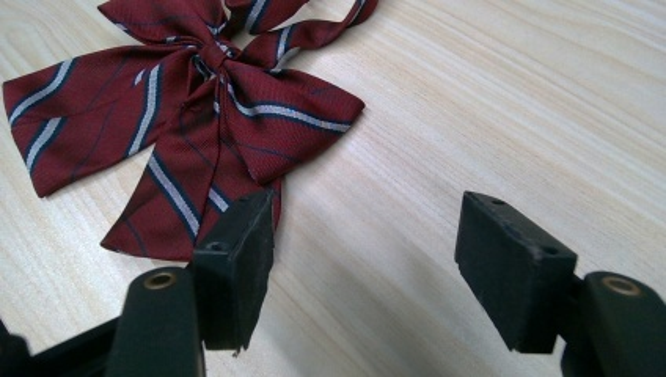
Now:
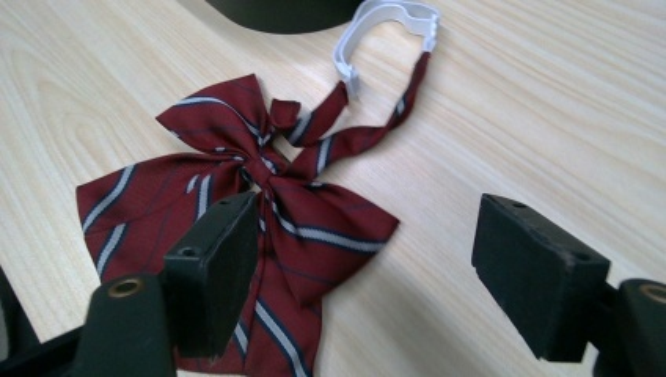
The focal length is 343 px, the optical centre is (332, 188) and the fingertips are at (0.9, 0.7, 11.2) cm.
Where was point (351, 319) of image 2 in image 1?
[314, 203]
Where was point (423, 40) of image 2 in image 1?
out of view
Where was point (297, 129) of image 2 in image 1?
[253, 9]
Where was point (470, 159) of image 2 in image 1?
[436, 50]
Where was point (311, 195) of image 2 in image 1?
[270, 78]
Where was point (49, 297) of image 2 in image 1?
out of view
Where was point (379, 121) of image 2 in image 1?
[339, 17]
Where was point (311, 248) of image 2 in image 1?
[270, 124]
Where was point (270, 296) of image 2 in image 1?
[225, 182]
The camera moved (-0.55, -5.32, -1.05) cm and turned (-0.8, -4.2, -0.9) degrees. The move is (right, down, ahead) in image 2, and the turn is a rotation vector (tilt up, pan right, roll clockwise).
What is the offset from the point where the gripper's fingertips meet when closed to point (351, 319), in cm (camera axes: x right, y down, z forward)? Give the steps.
In image 1: (314, 203)
Lens distortion: small
With the camera's turn undone = (314, 203) rotated by (0.8, 4.2, 0.9) degrees = (339, 198)
Parallax in y = 198 - 319 = -121 px
Pixels from centre = 198 - 188 = 10 px
Depth = (focal length * move down - pixels from centre * move ahead) / parallax = (343 * (-5.32) - 10 * (-1.05)) / (-121) = (-1824.76 - (-10.5)) / (-121) = -1814.26 / (-121) = 15.0 cm
Right of the camera = (x - centre x) * depth / focal length = (351 - 332) * 15.0 / 343 = 0.8 cm
Down from the camera = (y - centre y) * depth / focal length = (319 - 188) * 15.0 / 343 = 5.7 cm
From the fingertips = (right, down, depth) - fingertips = (0.8, 5.7, 15.0) - (0.9, 0.7, 11.2) = (-0.1, 5.0, 3.8) cm
Would the fingertips close on that exact spot? no
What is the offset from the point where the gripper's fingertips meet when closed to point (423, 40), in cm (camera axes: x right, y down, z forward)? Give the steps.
In image 1: out of view, so can't triangulate
Depth by eye ~ 19.5 cm
Right of the camera = (x - centre x) * depth / focal length = (423 - 332) * 19.5 / 343 = 5.2 cm
Down from the camera = (y - centre y) * depth / focal length = (40 - 188) * 19.5 / 343 = -8.4 cm
From the fingertips = (right, down, depth) - fingertips = (5.2, -8.4, 19.5) - (0.9, 0.7, 11.2) = (4.3, -9.1, 8.3) cm
Would the fingertips close on that exact spot? no
